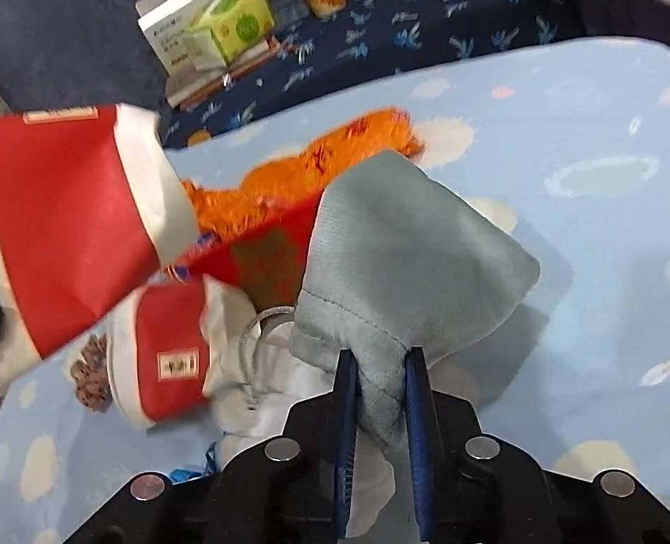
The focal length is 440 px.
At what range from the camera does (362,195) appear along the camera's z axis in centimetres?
13.4

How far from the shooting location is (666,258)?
166 mm

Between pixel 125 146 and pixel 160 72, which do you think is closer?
pixel 125 146

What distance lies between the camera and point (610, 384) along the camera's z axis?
0.15 m

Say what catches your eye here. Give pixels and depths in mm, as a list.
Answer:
- grey cloth pouch [415, 248]: 129 mm

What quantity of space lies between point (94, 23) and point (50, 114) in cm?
83.3

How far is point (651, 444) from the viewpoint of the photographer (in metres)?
0.12

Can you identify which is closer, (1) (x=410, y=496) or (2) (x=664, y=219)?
(1) (x=410, y=496)

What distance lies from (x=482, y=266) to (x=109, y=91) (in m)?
0.92

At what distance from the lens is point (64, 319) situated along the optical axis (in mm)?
108

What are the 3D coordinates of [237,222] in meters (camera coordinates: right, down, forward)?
(-0.068, -0.034, 0.301)

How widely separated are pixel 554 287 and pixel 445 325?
0.10 m

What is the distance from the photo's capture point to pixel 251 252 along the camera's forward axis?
0.739 ft

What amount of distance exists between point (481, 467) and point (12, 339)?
0.400ft

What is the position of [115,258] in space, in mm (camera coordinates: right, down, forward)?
(-64, -4, 117)

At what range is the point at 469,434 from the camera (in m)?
0.08

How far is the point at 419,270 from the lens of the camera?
0.12 m

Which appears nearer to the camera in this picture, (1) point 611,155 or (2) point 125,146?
(2) point 125,146
